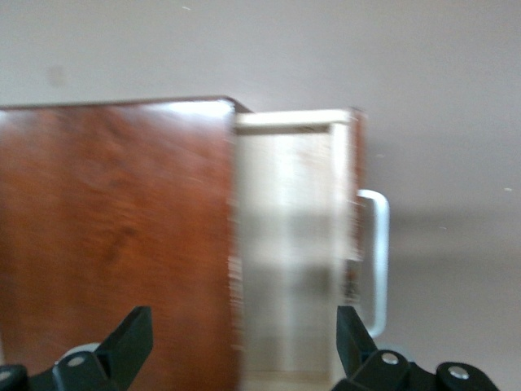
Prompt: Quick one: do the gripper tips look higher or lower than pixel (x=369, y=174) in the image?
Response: Lower

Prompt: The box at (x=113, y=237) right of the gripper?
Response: No

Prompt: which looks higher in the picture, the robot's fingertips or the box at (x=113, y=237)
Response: The box at (x=113, y=237)

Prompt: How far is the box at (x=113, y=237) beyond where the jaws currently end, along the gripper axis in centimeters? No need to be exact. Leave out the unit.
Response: 13

